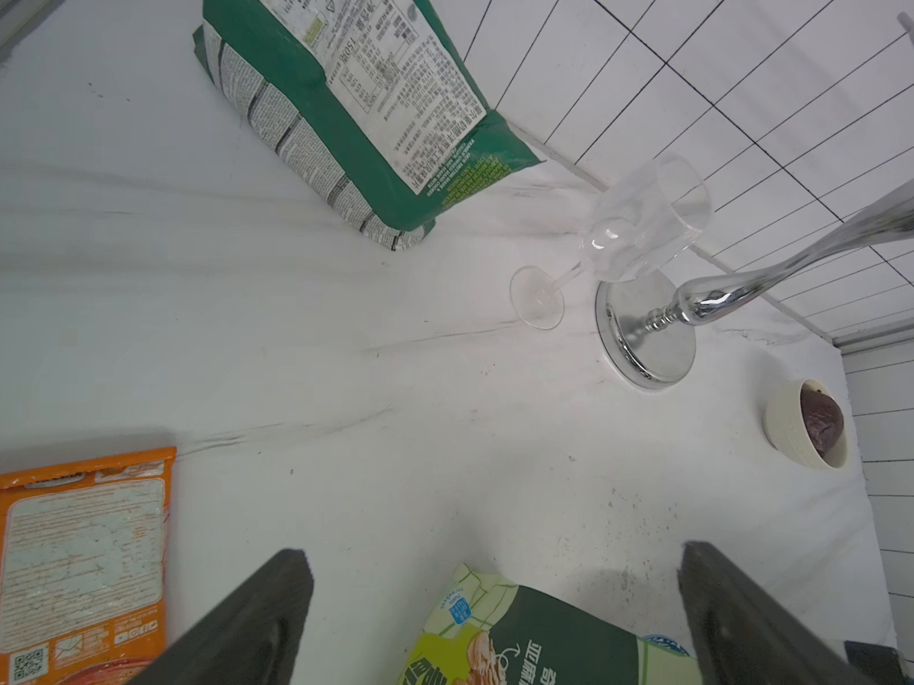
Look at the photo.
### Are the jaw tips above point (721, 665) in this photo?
yes

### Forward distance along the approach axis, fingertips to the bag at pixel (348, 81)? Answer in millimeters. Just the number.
236

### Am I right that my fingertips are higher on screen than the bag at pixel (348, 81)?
no

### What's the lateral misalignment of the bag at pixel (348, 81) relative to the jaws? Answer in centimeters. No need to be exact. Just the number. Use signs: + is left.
9

